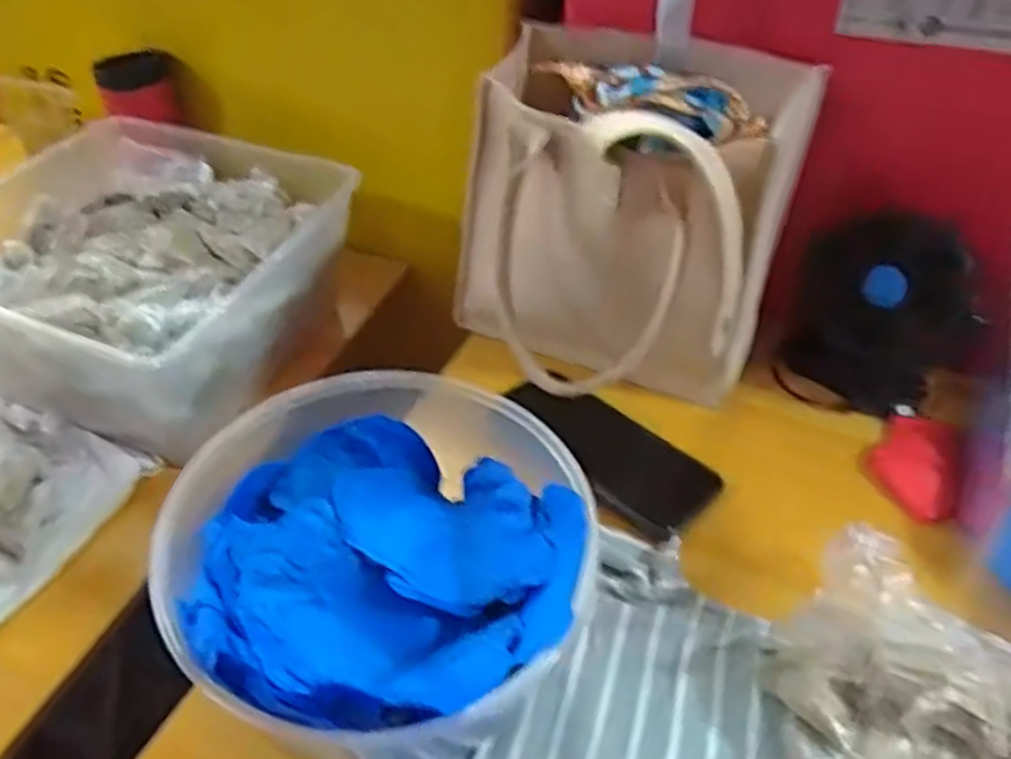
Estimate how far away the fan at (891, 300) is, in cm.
57.8
